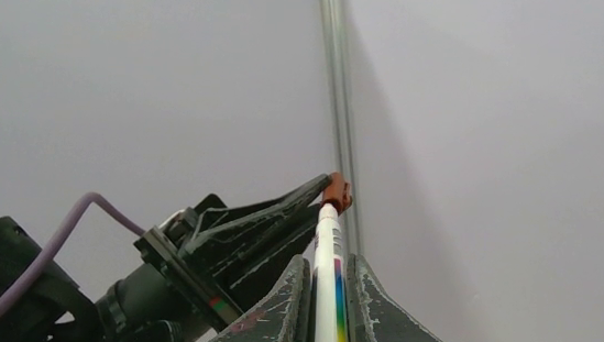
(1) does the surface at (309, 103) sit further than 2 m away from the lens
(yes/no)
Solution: no
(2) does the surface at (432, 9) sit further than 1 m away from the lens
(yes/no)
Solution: no
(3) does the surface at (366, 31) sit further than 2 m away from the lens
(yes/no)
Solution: no
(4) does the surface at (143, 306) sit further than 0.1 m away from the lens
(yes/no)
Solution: yes
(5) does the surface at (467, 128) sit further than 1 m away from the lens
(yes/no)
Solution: no
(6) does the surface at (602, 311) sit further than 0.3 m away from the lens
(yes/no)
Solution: yes
